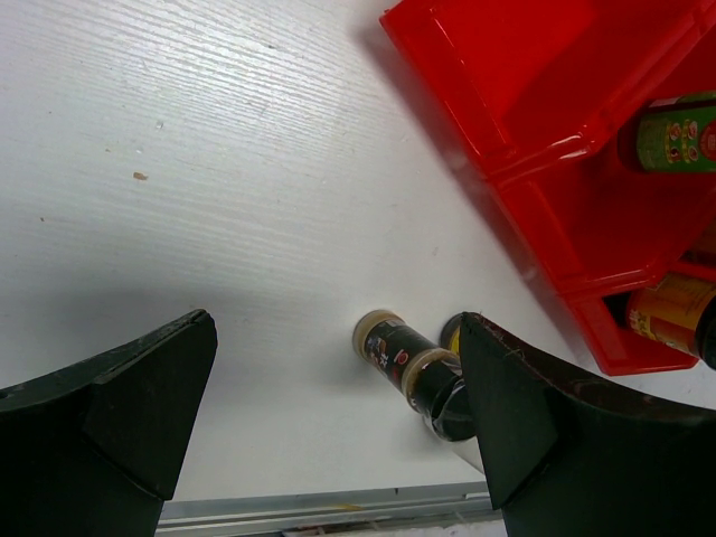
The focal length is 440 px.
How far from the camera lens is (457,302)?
34.5cm

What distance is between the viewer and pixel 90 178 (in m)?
0.226

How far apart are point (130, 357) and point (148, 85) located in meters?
0.180

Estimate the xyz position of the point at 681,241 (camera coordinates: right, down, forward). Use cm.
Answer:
(23.7, -2.3, 30.9)

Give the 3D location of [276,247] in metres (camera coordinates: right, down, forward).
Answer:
(-0.045, -0.016, 0.276)

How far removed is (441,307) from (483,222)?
7.3 centimetres

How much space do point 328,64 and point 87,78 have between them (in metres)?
0.128

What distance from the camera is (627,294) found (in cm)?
35.7

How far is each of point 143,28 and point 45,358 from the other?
0.183 metres

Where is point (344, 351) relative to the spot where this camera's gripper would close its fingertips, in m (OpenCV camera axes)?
(0.001, 0.040, 0.166)

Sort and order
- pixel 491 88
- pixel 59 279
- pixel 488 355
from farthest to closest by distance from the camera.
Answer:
1. pixel 491 88
2. pixel 59 279
3. pixel 488 355

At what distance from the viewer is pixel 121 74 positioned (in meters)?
0.220

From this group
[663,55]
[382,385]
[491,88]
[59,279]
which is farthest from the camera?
[382,385]

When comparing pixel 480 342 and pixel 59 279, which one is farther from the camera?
pixel 59 279

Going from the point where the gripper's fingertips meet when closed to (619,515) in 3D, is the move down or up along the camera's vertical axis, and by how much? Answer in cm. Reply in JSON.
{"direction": "down", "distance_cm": 1.9}

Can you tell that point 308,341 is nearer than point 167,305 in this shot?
No

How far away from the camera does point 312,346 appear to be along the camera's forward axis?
304mm

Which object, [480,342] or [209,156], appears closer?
[480,342]

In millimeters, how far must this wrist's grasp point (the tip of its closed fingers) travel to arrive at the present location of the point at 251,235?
136

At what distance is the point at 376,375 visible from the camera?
333 millimetres

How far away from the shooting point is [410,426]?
0.360 metres

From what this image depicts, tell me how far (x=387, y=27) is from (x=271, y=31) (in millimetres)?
64

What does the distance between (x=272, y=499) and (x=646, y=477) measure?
325 mm

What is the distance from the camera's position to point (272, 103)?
252 mm

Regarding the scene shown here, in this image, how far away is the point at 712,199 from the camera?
0.312m

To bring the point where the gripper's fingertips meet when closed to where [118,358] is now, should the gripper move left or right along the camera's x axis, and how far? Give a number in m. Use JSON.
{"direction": "left", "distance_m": 0.047}

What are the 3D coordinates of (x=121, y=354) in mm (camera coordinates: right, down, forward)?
(-53, 19, 102)
